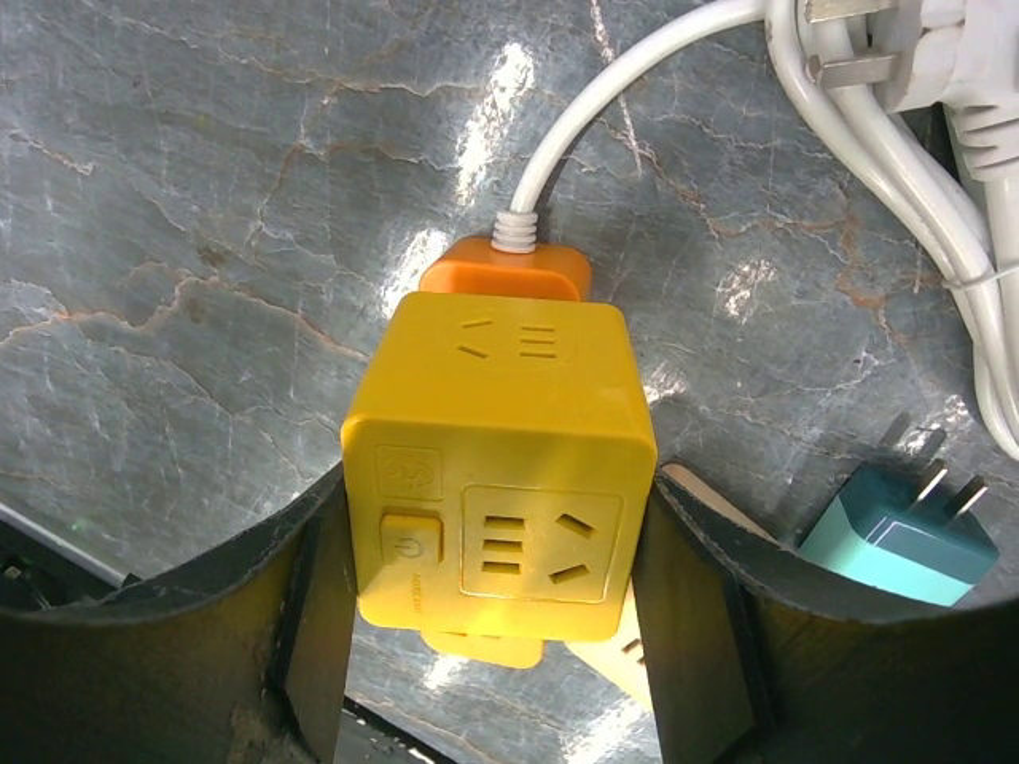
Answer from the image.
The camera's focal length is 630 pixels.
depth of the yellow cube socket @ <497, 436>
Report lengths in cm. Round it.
11 centimetres
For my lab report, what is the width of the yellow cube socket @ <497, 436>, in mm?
57 millimetres
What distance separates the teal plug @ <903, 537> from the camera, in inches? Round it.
7 inches
